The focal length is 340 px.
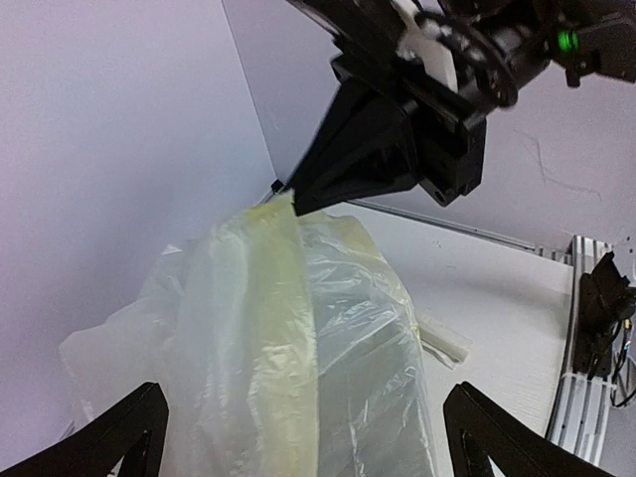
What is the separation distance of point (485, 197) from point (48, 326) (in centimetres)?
85.4

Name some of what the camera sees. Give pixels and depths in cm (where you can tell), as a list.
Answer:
- white roll (445, 343): 47.1 cm
- bag (298, 348)

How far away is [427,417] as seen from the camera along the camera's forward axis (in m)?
0.41

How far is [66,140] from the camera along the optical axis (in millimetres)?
418

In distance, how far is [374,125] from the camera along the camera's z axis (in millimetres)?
158

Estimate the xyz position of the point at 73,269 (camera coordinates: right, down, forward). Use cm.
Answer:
(-40.5, 6.4, 48.3)

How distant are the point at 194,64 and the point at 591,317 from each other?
85.0cm

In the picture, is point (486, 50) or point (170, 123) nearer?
point (486, 50)

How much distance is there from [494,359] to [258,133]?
70.7cm

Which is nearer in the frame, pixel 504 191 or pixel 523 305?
pixel 523 305

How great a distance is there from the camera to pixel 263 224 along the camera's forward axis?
183 millimetres

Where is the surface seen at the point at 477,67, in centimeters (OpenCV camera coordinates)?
(9.1, -9.0, 15.3)

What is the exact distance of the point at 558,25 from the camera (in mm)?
138

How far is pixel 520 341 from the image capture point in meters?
0.46

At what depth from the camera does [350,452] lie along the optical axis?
1.307ft

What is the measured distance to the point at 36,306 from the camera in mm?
429

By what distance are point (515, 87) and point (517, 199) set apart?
0.50m
